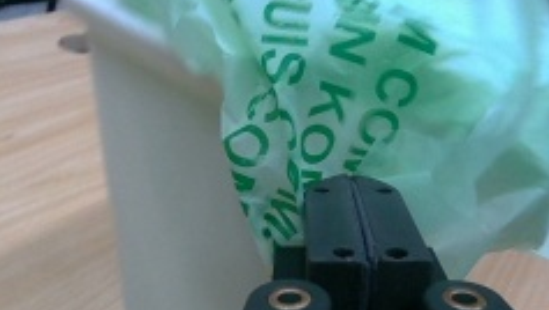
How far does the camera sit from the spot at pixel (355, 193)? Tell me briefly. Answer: Depth: 10.1 cm.
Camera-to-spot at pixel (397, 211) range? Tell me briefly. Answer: I'd say 9.2 cm.
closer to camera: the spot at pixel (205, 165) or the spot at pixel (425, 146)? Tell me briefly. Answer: The spot at pixel (425, 146) is closest.
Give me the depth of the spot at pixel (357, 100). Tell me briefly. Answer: Looks like 12.4 cm.
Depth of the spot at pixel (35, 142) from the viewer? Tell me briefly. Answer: 34.9 cm or so.
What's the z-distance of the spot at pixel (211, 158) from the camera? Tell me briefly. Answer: About 13.9 cm.
